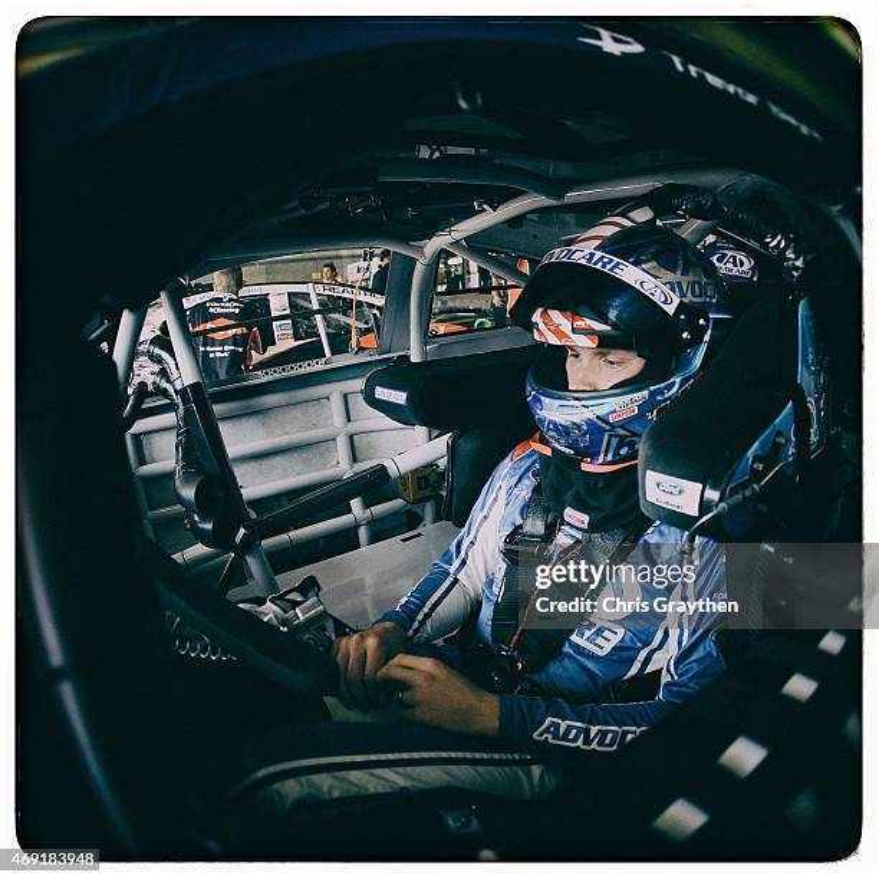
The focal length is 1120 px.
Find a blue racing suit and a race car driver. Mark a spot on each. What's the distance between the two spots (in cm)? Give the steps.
Blue racing suit: pixel (591, 639), depth ≈ 140.4 cm
Race car driver: pixel (578, 506), depth ≈ 148.4 cm
Gap across the image ≈ 16.3 cm
Depth gap = 148.4 − 140.4 = 8.0 cm
Straight-line distance = √(gap across the image² + depth gap²) = √(16.3² + 8.0²) = 18.2 cm
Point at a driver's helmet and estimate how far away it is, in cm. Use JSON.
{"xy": [618, 315], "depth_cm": 141.0}
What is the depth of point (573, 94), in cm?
116.9
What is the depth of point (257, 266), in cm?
154.8
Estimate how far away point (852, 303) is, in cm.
128.8
